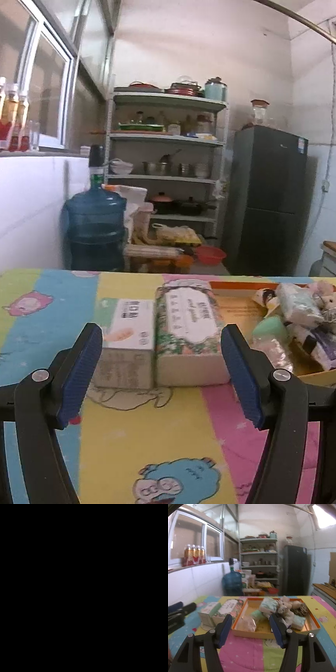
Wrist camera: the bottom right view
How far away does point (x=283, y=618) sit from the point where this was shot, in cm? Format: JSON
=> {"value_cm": 23.5}
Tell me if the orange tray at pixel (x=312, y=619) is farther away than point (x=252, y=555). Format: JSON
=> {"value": false}
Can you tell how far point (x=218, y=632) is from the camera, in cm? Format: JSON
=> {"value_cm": 7.0}
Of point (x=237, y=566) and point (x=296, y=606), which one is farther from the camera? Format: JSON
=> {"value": "point (x=237, y=566)"}
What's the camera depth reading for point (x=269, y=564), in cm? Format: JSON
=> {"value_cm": 218.4}
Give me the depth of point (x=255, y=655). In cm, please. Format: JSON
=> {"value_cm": 15.1}
